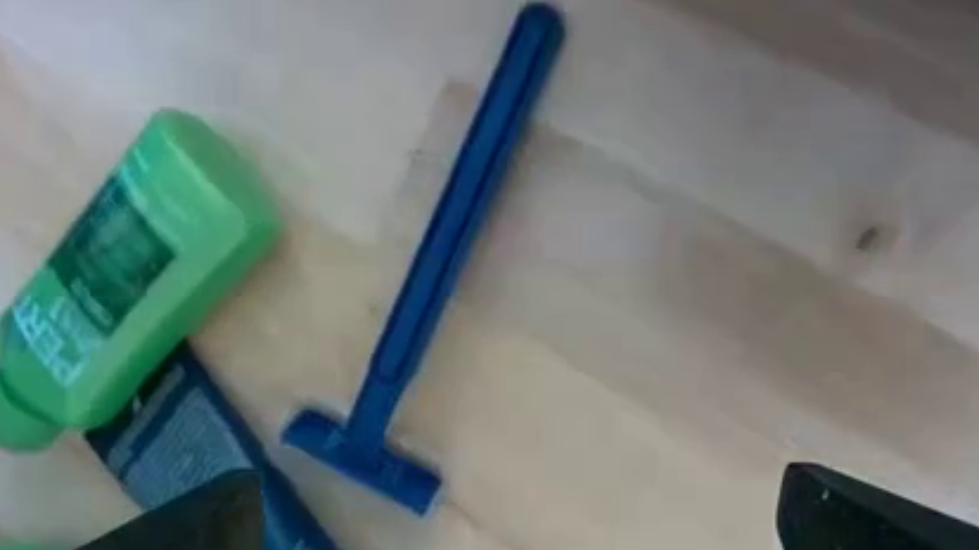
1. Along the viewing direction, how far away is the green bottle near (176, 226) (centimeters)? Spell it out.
Seventeen centimetres
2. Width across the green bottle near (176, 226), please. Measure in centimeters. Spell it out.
Three centimetres
